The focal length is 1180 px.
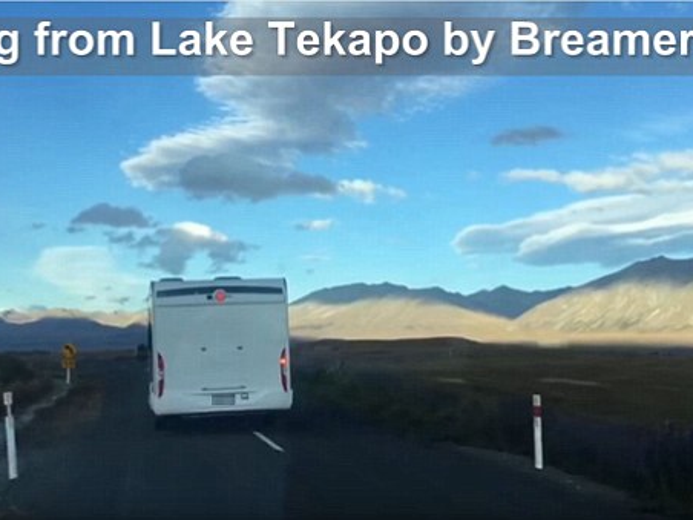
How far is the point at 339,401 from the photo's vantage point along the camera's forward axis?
35.5m

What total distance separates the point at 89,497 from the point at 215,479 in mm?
2168

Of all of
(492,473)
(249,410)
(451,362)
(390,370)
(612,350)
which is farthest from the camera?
(451,362)

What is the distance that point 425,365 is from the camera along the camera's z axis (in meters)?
69.0

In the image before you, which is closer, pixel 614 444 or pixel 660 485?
pixel 660 485

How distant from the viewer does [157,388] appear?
22.8 metres

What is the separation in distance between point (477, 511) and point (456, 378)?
44.3m

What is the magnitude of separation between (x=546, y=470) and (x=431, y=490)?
353cm

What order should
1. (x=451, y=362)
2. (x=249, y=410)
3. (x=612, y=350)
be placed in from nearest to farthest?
(x=249, y=410)
(x=612, y=350)
(x=451, y=362)

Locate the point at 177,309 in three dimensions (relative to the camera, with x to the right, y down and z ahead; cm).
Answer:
(-331, 96, 2287)

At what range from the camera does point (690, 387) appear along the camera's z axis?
194 feet

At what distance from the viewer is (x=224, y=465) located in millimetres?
17315

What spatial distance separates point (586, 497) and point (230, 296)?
419 inches

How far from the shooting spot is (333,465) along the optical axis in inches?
674

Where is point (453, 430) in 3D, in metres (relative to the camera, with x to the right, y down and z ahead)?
(2.06, 3.30, 22.89)

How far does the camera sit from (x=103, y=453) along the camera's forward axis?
19.9 m

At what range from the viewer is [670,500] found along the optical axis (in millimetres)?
13604

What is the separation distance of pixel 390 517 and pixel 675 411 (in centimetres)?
2780

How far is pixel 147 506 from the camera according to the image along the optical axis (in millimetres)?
13005

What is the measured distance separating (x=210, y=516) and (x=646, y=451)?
690 centimetres

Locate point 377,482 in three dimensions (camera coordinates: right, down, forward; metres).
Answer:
(0.40, 2.85, 15.08)

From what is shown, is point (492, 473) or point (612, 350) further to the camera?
point (612, 350)

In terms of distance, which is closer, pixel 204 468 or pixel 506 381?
pixel 204 468
